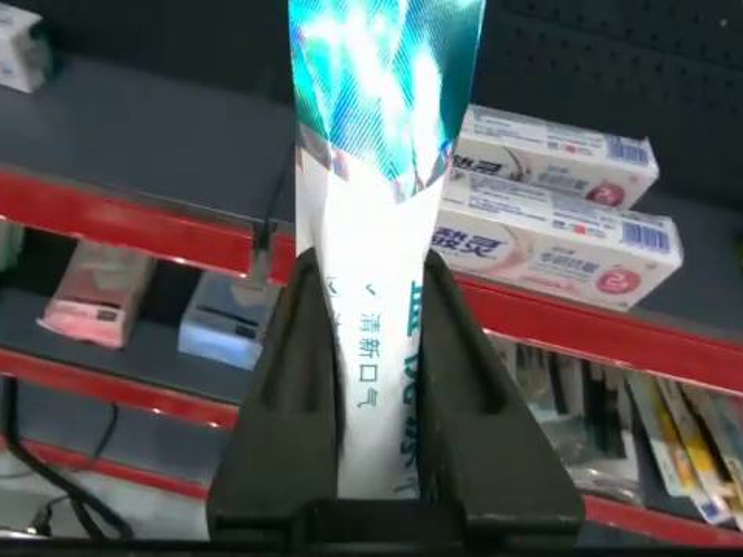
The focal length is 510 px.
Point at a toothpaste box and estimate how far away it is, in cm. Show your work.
Pixel: (533, 239)
Edges: (547, 292), (569, 197)
Apparent span = √((569 − 547)² + (292 − 197)²) = 98 px
Physical span ≈ 7.0 cm
Depth = focal length × physical span / apparent span = 510 × 7.0 / 98 = 36.4 cm
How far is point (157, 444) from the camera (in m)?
1.128
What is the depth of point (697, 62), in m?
0.521
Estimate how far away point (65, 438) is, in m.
1.118
